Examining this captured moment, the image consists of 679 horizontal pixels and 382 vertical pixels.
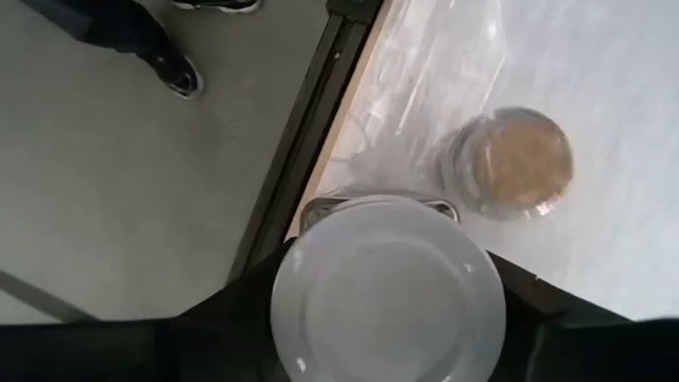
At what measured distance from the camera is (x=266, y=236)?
0.19 metres

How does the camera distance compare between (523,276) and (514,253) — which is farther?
(514,253)

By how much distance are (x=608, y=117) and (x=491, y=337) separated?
6.22 inches

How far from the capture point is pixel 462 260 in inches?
2.63

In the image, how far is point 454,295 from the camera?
2.61 inches

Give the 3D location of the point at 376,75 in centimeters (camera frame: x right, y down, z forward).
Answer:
(1.7, -6.1, 18.1)

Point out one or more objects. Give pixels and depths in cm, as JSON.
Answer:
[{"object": "white-lidded jar", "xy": [387, 292], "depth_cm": 6.7}, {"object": "brown-topped jar", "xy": [512, 165], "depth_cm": 11.6}]

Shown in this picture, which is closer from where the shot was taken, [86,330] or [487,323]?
[86,330]

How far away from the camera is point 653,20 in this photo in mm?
164

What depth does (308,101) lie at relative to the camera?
0.596 ft

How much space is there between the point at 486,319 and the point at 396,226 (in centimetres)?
2.5

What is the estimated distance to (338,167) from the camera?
0.19m

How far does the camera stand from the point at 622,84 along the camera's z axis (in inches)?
6.57

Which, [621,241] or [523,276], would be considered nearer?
[523,276]

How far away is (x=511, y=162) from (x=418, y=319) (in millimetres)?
74

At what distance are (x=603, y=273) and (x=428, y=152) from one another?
10.7 cm

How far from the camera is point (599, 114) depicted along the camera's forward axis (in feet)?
0.55

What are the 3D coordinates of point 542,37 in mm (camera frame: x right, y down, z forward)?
(99, -77, 170)
